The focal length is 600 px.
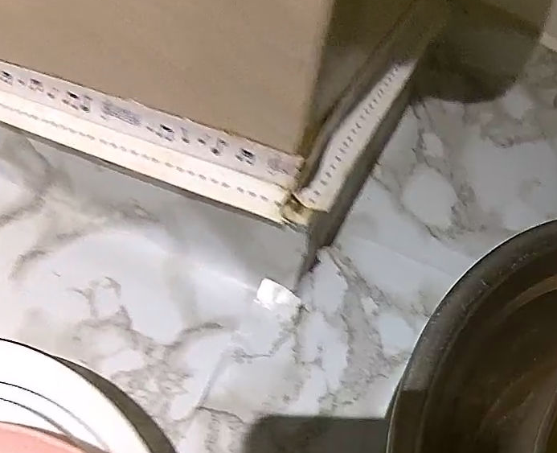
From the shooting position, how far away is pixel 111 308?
291 mm

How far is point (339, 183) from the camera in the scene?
280 millimetres

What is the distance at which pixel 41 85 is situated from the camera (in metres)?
0.294

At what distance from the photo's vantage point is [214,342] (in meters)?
0.283

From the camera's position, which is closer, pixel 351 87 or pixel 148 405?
pixel 148 405

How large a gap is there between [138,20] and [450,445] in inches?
7.93

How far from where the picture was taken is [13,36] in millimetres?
278

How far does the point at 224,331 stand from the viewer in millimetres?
288

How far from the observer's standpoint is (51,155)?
0.307 meters

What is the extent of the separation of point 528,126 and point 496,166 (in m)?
0.061

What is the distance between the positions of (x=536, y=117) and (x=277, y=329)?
0.886 feet

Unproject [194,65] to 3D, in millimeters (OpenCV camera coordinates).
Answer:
(-37, -67, 246)

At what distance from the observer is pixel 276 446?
254 millimetres

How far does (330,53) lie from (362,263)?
0.418 ft

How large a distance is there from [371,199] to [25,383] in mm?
213

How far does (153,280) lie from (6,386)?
9.5 cm

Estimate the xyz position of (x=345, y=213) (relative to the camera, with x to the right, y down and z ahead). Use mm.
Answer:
(37, -7, 339)

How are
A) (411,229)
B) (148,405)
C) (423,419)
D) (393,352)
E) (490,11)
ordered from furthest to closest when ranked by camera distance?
(490,11) > (411,229) > (393,352) > (148,405) > (423,419)

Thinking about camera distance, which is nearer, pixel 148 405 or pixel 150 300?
pixel 148 405

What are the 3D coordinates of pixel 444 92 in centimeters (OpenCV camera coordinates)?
(11.5, -10.0, 42.3)

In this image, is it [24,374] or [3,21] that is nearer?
[24,374]

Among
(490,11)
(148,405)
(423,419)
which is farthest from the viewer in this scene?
(490,11)

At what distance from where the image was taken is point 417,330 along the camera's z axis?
0.297 meters
